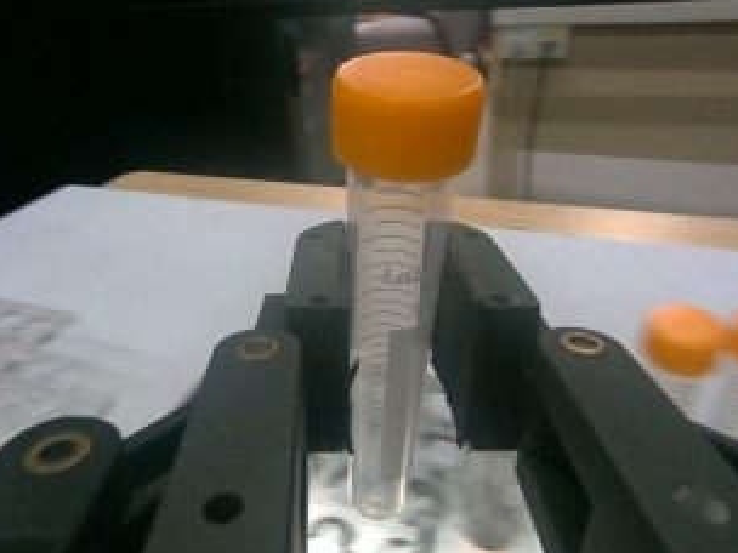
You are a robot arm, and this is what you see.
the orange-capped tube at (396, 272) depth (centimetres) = 7.9
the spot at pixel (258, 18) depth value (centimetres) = 141.9
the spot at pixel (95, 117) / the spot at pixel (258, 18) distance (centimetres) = 51.3
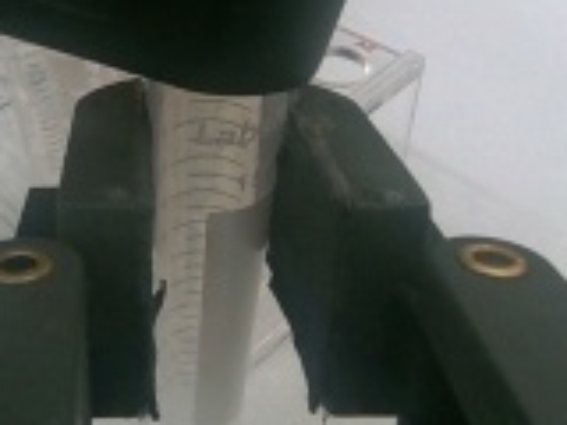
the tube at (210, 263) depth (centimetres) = 9.5
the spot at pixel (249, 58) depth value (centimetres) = 8.1
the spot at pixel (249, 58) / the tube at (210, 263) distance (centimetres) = 2.7
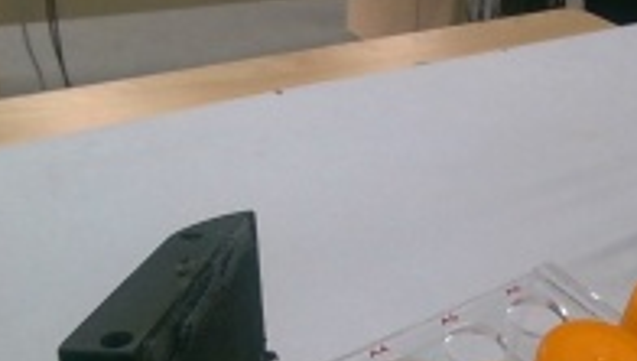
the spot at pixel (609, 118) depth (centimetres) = 46.5
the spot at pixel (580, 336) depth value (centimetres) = 11.4
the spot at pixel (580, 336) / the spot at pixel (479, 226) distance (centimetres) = 24.3
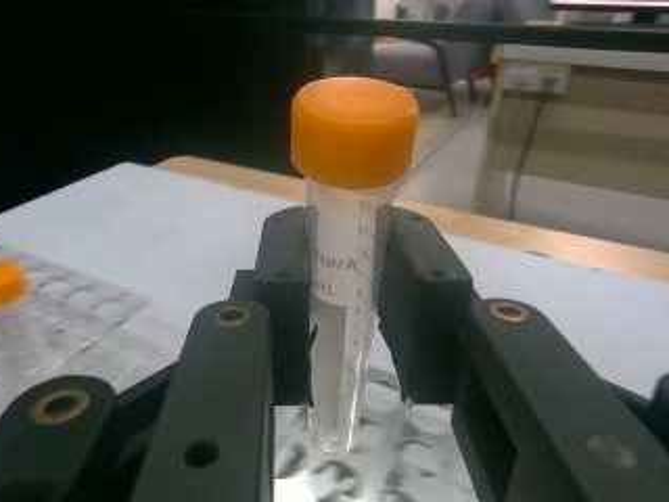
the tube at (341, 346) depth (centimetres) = 9.6
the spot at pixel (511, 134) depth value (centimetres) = 151.0
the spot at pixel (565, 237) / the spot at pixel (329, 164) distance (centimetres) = 51.6
